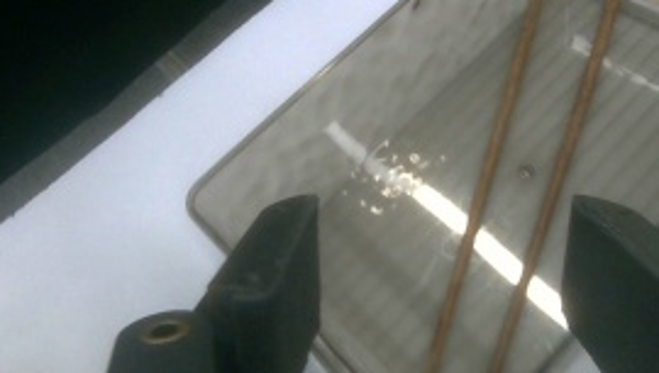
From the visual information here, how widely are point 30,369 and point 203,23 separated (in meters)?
1.15

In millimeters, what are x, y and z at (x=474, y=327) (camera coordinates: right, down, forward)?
(68, 66, 239)

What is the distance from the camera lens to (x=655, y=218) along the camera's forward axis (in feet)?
0.76

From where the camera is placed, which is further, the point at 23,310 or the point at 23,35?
the point at 23,35

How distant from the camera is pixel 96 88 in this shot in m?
1.30

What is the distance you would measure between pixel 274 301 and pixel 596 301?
0.05 meters

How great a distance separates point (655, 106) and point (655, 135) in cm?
1.8

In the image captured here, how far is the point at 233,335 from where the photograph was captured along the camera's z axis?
6.9 centimetres

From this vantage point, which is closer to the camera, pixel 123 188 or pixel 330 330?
pixel 330 330

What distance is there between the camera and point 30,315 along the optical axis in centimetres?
33.4

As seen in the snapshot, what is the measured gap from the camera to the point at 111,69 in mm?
1291

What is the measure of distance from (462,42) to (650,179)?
12.5 centimetres

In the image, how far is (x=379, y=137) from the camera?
298 mm

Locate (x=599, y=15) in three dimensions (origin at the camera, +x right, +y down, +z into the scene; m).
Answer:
(0.157, -0.100, 0.294)

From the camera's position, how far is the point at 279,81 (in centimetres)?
35.7

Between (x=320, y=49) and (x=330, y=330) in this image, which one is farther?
(x=320, y=49)

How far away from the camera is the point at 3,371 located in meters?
0.32
